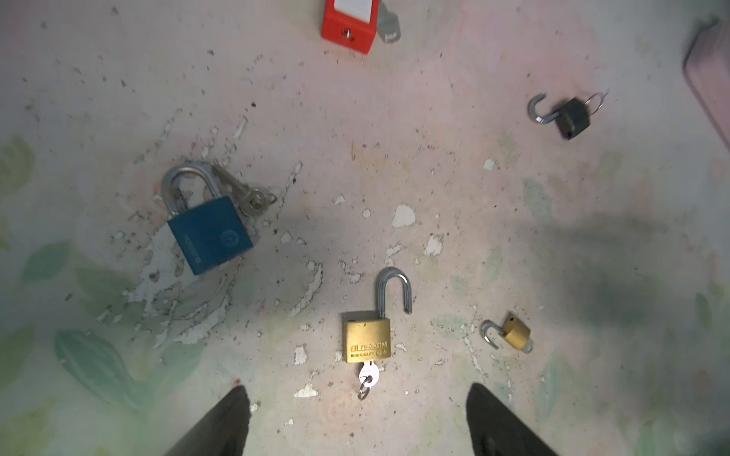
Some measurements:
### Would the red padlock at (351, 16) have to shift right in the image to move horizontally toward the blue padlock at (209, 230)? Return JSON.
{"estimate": "no"}

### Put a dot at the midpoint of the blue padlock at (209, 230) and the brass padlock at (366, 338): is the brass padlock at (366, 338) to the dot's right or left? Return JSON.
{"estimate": "right"}

